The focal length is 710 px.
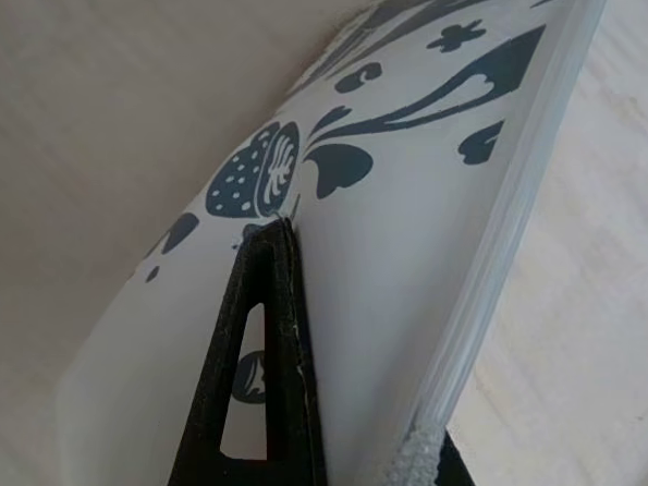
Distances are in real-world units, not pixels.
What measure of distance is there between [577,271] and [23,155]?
0.667 ft

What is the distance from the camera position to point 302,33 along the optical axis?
0.260 m

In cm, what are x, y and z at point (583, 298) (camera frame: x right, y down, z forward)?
(9.5, 2.1, 27.8)

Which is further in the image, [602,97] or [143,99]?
[602,97]

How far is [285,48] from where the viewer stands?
0.837 feet

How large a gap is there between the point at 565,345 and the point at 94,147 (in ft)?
0.591

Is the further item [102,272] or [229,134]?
[229,134]

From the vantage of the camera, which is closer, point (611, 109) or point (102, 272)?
point (102, 272)

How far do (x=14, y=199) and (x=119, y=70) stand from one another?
56 millimetres

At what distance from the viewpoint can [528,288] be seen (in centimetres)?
26.9

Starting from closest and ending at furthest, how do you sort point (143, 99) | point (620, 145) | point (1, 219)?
point (1, 219) < point (143, 99) < point (620, 145)

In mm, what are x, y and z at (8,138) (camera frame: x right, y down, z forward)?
(-95, -32, 205)

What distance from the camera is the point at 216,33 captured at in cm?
24.5

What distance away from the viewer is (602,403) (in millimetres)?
268

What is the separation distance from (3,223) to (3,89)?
0.043 metres

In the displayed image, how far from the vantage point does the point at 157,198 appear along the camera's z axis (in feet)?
0.721

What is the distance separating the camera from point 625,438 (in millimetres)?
268

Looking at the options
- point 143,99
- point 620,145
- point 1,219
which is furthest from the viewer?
point 620,145

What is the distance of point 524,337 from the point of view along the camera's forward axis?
0.860 ft

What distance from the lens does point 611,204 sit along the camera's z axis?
0.973 ft

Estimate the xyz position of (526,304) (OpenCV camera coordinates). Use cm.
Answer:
(7.2, 2.3, 26.7)

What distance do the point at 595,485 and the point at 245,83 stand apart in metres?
0.186

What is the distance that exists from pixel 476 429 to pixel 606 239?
0.321ft
